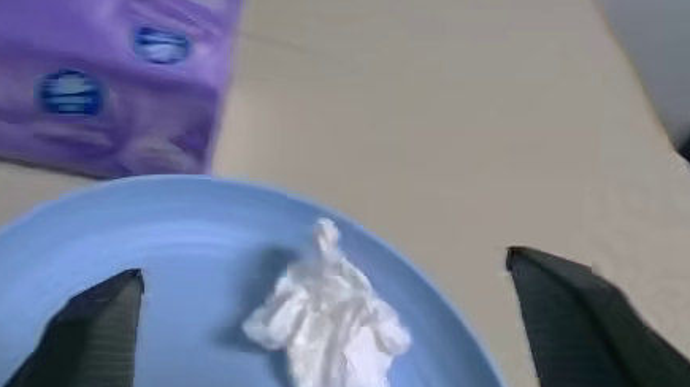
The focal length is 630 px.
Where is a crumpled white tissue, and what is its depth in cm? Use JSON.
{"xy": [330, 330], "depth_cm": 23.2}
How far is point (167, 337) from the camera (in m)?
0.224
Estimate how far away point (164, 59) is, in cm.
22.9
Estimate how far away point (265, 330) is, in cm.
22.5
